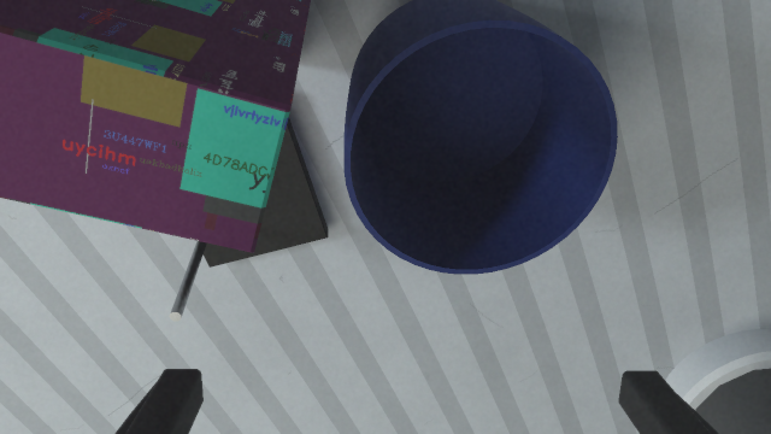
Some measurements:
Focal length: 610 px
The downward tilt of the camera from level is 60°.
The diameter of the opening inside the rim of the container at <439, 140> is 0.085 metres.
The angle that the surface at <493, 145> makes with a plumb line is 90°.
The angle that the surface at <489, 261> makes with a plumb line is 2°.
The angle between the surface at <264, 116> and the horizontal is 0°.
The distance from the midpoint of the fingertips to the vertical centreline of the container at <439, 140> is 0.033 metres.
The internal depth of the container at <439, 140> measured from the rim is 0.065 metres.
